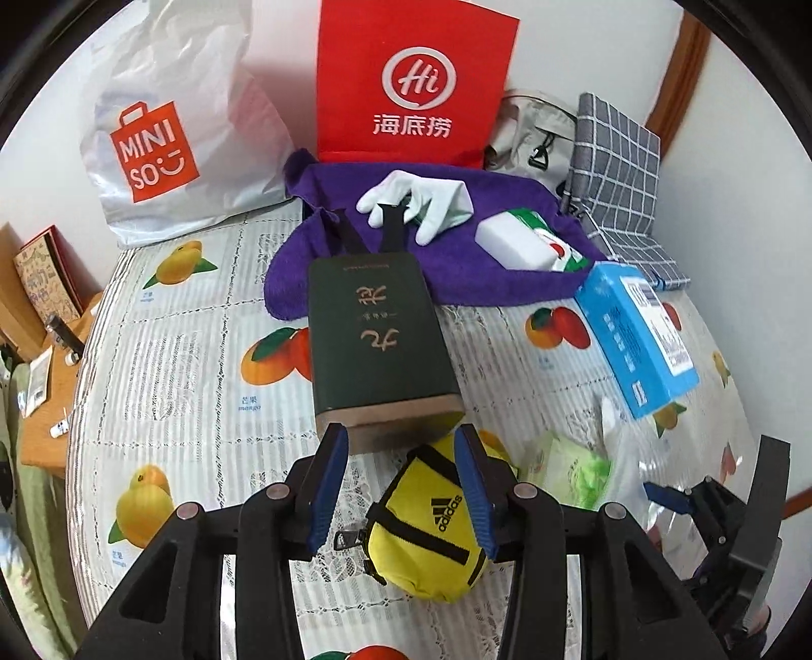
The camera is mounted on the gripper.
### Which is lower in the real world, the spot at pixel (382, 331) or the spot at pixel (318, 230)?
The spot at pixel (318, 230).

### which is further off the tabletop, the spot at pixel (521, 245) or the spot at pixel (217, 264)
The spot at pixel (521, 245).

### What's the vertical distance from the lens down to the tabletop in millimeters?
206 mm.

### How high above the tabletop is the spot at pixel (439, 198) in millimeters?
49 mm.

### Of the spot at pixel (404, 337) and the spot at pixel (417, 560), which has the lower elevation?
The spot at pixel (417, 560).

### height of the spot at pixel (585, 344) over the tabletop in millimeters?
0 mm.

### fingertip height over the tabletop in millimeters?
77 mm.

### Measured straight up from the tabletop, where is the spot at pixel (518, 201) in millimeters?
15 mm.

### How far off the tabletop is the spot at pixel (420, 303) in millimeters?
62 mm.

